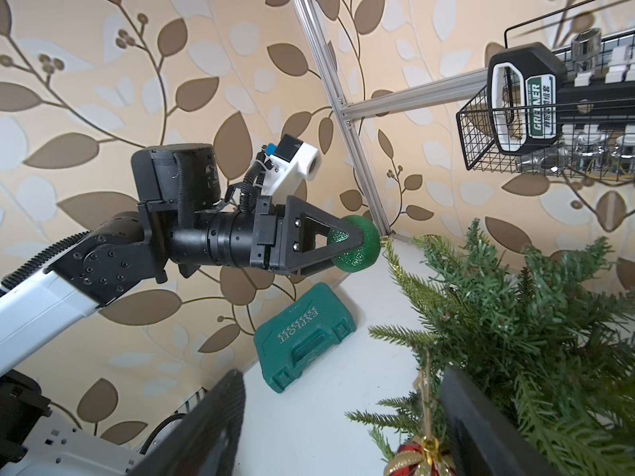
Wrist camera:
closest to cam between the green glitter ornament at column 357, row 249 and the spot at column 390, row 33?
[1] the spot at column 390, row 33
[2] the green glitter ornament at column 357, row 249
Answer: 2
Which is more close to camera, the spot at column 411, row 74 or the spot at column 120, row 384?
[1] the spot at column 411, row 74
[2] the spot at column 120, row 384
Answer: 1
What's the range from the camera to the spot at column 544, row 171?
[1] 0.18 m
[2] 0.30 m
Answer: 2
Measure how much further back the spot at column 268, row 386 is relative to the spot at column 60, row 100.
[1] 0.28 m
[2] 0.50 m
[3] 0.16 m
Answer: 3
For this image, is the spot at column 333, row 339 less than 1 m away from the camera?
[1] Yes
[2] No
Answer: 1
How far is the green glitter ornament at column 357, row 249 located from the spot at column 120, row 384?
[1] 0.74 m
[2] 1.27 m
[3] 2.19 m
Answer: 1
